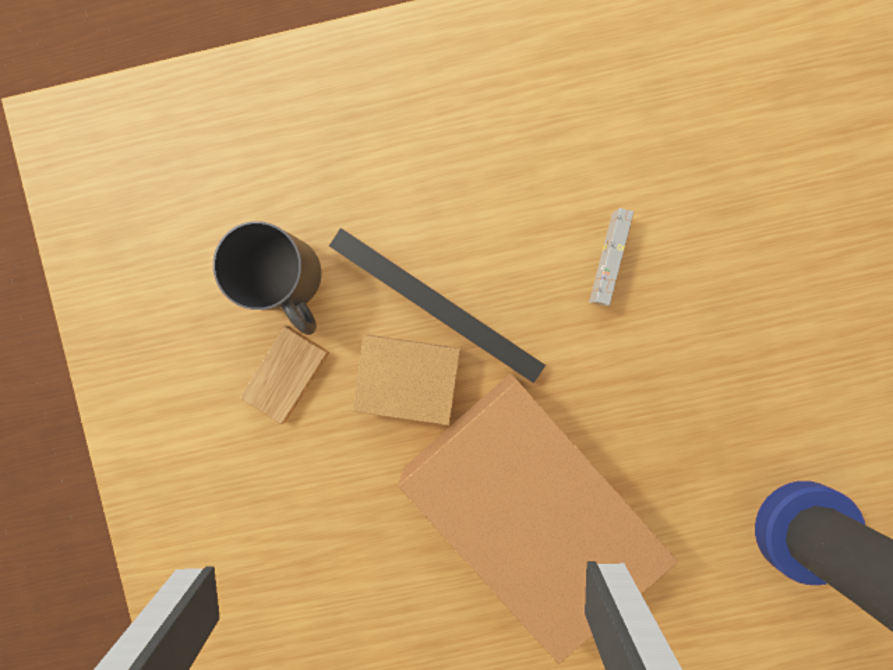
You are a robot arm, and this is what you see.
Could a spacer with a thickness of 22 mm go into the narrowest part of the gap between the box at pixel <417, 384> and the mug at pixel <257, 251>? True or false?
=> true
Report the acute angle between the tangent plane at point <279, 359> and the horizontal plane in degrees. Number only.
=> 0
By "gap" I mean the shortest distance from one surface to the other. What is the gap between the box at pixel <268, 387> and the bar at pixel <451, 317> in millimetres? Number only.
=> 81
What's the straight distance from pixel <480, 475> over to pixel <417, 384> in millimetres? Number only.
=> 93
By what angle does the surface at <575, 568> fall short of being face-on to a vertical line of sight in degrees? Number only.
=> 0
